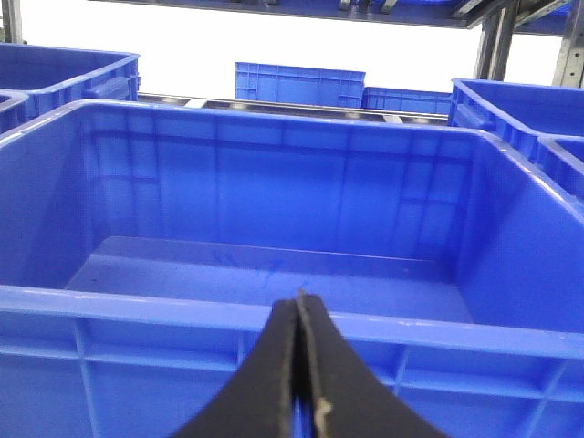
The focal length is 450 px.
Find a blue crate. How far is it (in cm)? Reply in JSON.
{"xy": [266, 82], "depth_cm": 138.4}
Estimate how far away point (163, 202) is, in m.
0.498
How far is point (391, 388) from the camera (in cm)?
19.5
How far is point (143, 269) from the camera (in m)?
0.467
